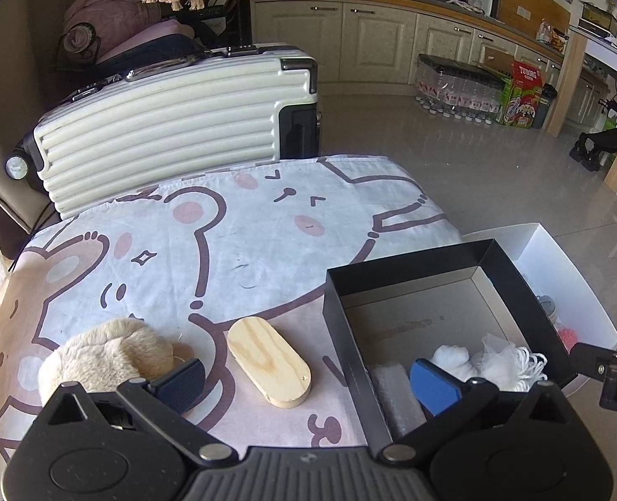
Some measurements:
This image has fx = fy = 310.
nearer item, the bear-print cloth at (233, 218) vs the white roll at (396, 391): white roll
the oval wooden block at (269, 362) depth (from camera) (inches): 9.9
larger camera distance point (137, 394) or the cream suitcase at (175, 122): cream suitcase at (175, 122)
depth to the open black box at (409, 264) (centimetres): 29.4
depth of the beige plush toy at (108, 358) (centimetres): 20.5
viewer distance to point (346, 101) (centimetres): 123.6
